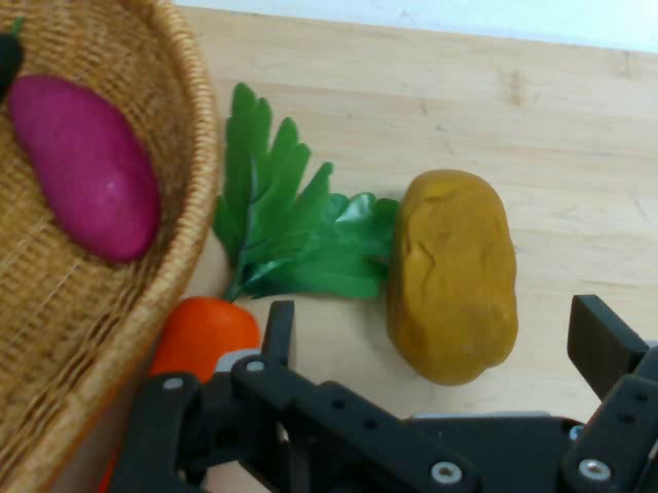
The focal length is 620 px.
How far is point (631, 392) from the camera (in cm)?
11.4
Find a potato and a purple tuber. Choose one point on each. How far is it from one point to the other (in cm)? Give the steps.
Potato: pixel (451, 275), depth: about 24.3 cm
Purple tuber: pixel (84, 171), depth: about 25.2 cm
Offset across the image: about 15.2 cm
Depth offset = 25.2 - 24.3 = 0.9 cm
Straight-line distance = sqrt(offset across the image^2 + depth offset^2) = sqrt(15.2^2 + 0.9^2) = 15.2 cm
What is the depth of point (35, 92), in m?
0.28
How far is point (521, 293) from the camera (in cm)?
29.7
